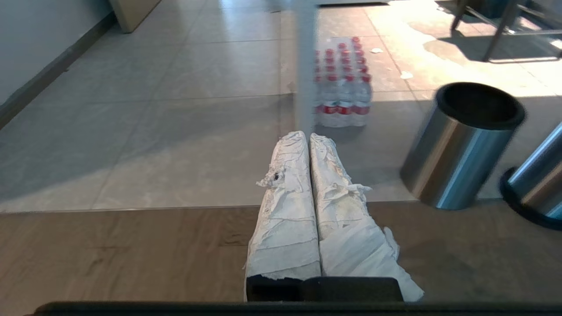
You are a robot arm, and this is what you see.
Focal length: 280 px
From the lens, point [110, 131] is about 121.4 cm away.
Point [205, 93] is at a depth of 138.6 cm.
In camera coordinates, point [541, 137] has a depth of 107.7 cm.
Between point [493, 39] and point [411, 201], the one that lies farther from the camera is point [493, 39].
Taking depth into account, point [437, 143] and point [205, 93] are 104.8 cm apart.
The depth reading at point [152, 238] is 84.5 cm.
